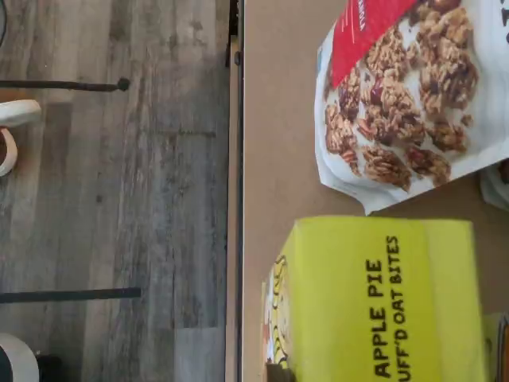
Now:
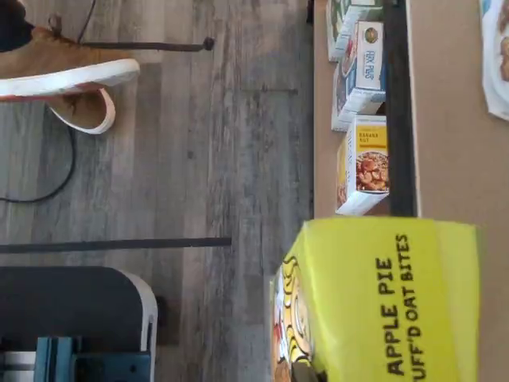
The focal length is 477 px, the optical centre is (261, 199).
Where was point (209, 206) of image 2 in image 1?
[118, 254]
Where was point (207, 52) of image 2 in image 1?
[122, 92]
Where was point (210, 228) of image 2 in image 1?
[117, 279]
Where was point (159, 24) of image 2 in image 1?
[71, 63]
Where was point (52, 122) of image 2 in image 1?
out of view
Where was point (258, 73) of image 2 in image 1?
[174, 115]
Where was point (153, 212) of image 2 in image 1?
[56, 262]
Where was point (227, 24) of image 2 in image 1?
[144, 65]
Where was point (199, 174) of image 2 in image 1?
[108, 220]
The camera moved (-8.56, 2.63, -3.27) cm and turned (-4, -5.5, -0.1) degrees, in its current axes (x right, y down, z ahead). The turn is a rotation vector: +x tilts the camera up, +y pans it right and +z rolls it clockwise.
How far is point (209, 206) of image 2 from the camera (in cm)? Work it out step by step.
Match in image 1: (118, 254)
Lens distortion: small
With the camera's turn undone = (118, 254) rotated by (4, 5.5, 0.1) degrees = (167, 219)
Shift in x = 167 - 209 = -42 px
Pixels from centre = 167 - 261 = -94 px
Depth = (focal length * move right - pixels from centre * move ahead) / shift = (477 * (-8.56) - (-94) * (-3.27)) / (-42) = (-4083.12 - 307.38) / (-42) = -4390.5 / (-42) = 104.5 cm
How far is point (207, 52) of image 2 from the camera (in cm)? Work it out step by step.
Match in image 1: (122, 92)
Lens distortion: small
With the camera's turn undone = (122, 92) rotated by (4, 5.5, 0.1) degrees = (169, 59)
Shift in x = 169 - 207 = -38 px
Pixels from centre = 169 - 261 = -92 px
Depth = (focal length * move right - pixels from centre * move ahead) / shift = (477 * (-8.56) - (-92) * (-3.27)) / (-38) = (-4083.12 - 300.84) / (-38) = -4383.96 / (-38) = 115.4 cm
